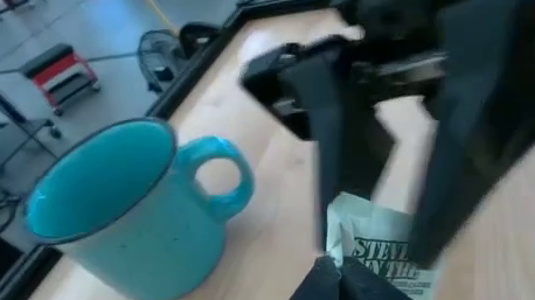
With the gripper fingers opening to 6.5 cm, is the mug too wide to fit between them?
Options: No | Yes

Yes

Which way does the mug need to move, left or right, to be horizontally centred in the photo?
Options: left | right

right

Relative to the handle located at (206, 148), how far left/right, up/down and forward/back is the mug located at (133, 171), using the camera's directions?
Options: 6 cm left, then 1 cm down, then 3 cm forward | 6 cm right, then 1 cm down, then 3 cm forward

6 cm left, then 1 cm down, then 3 cm forward

